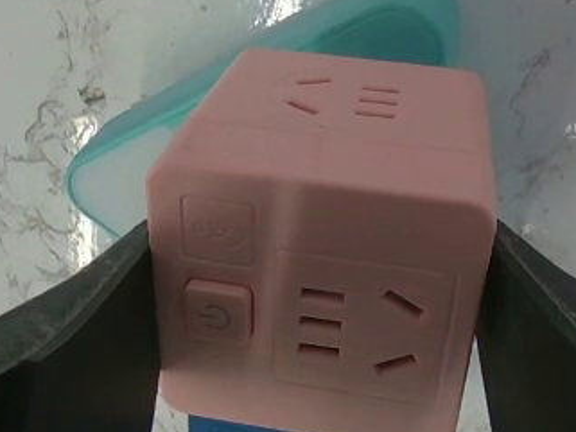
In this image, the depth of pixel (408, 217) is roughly 0.113 meters.
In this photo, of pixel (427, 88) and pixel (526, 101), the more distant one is pixel (526, 101).
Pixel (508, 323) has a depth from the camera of 0.115 meters.
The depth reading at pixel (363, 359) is 0.129 meters.
